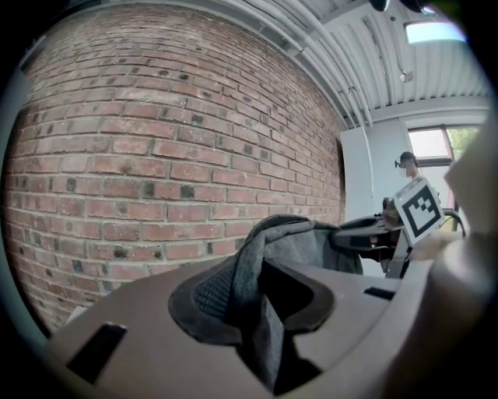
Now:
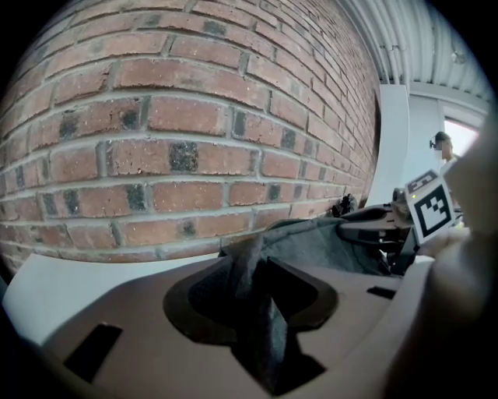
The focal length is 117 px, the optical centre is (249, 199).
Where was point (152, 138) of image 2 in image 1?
[170, 263]
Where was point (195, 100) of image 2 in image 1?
[187, 244]
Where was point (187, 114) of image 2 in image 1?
[184, 251]
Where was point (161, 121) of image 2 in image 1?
[173, 256]
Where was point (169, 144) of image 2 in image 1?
[178, 264]
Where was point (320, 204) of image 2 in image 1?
hidden
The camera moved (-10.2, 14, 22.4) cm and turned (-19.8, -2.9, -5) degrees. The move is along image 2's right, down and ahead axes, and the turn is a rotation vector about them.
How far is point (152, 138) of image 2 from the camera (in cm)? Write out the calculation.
In image 1: (170, 263)
Lens distortion: too large to triangulate
Estimated depth ≈ 11.7 cm
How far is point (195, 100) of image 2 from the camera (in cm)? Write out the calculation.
In image 1: (187, 244)
Lens distortion: too large to triangulate
Estimated depth ≈ 12.6 cm
